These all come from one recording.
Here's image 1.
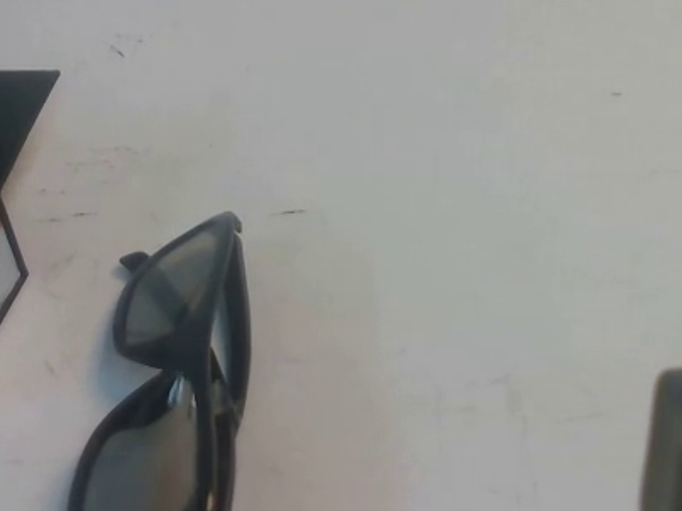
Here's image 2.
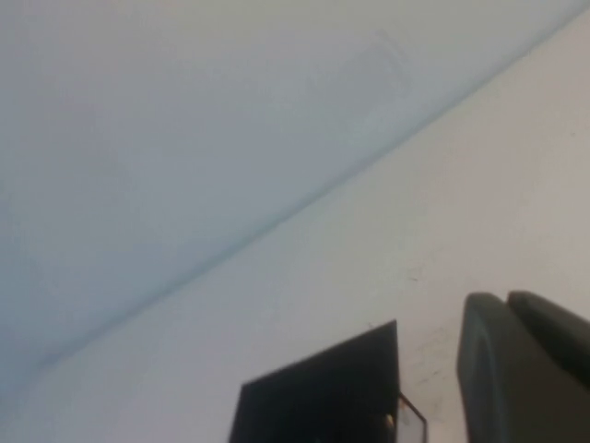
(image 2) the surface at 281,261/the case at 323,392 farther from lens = The surface at 281,261
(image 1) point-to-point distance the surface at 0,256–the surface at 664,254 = 8.7 in
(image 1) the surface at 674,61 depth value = 17.3 in
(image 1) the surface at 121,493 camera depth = 10.8 in
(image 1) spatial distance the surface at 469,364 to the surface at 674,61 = 7.9 in
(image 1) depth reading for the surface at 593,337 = 12.6 in
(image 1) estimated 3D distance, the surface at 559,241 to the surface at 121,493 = 6.7 in
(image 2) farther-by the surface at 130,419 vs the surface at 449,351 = 9.3 in
